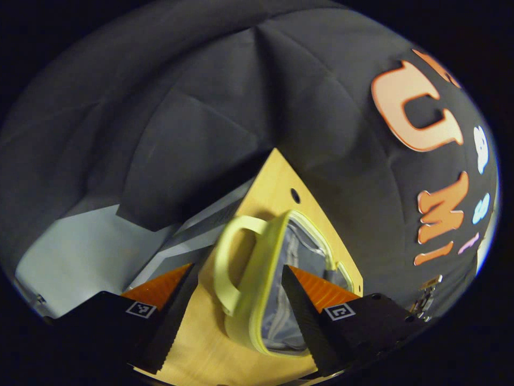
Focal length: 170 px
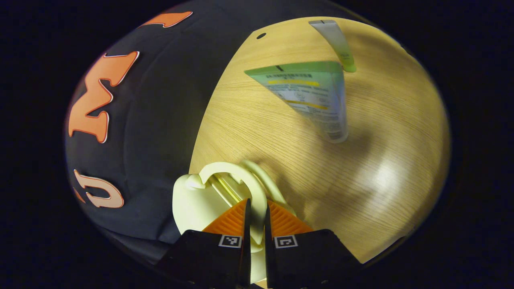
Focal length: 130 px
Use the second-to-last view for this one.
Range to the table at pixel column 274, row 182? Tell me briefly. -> Somewhere near 18.5 inches.
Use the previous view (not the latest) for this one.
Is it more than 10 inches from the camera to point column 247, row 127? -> Yes
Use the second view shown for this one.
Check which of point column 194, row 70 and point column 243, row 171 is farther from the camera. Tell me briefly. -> My answer is point column 194, row 70.
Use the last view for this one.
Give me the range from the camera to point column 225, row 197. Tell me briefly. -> Roughly 7.1 inches.
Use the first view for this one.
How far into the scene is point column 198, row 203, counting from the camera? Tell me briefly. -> It's about 30.1 inches away.
